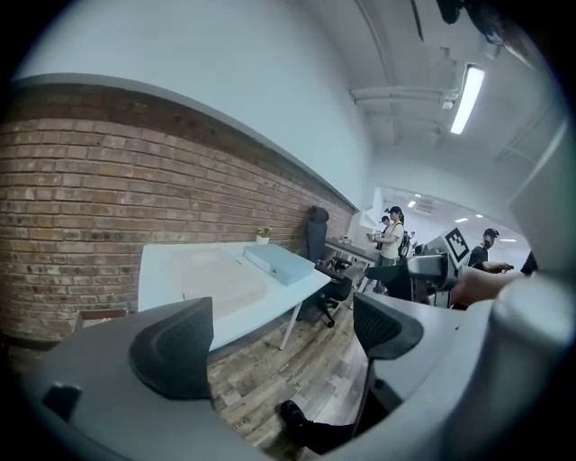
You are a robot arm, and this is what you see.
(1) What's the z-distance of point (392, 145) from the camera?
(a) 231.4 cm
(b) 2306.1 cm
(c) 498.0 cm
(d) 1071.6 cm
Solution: a
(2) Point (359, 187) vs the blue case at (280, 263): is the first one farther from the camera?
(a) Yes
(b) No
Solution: a
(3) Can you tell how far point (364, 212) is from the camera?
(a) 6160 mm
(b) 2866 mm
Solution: b
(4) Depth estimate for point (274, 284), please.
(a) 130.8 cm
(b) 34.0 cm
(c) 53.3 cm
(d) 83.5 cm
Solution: c
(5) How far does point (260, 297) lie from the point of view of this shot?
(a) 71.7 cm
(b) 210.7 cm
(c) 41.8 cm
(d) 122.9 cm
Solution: c
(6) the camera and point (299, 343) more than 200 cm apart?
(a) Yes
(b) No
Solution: b
